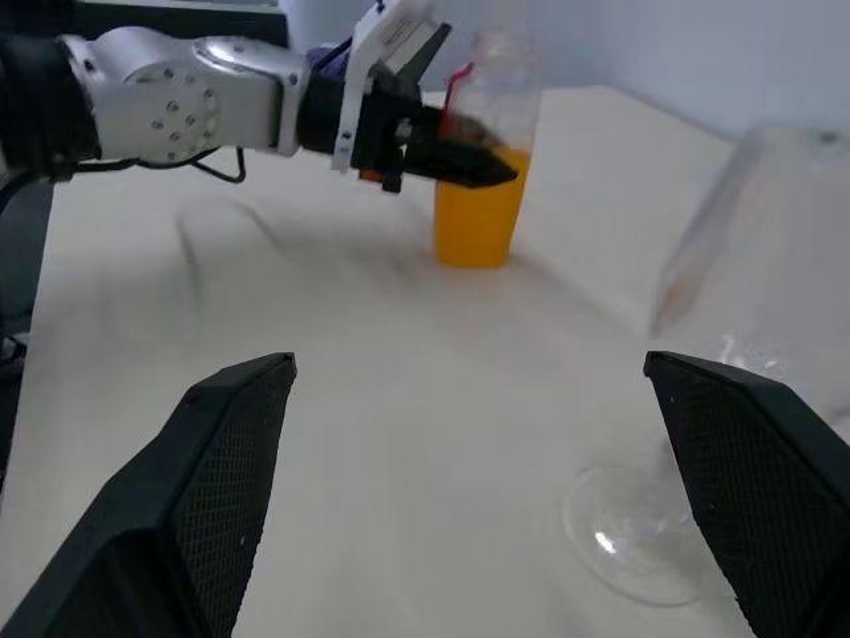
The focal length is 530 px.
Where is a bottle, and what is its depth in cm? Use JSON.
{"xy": [494, 89], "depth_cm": 30.9}
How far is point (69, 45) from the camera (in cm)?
26.3
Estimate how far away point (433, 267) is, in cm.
39.8
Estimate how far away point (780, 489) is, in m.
0.066
